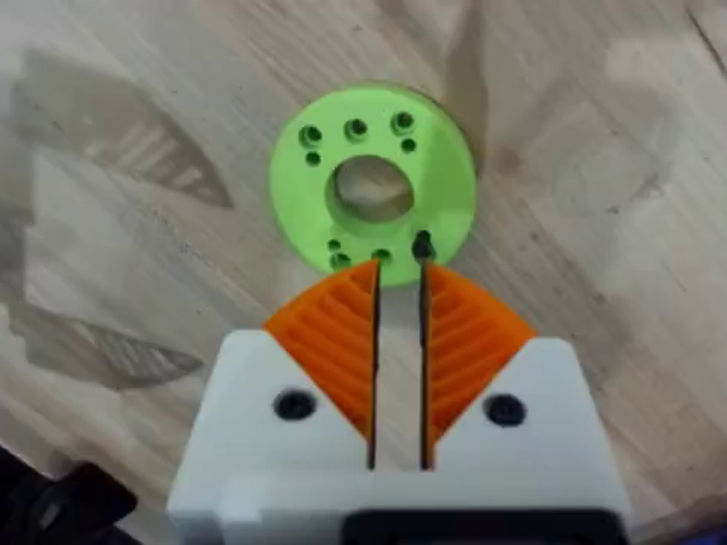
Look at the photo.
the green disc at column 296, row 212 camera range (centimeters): 24
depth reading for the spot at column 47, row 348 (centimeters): 33
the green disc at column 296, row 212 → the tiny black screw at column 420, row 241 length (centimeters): 6
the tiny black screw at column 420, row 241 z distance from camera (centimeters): 24
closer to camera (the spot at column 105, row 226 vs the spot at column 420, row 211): spot at column 420, row 211
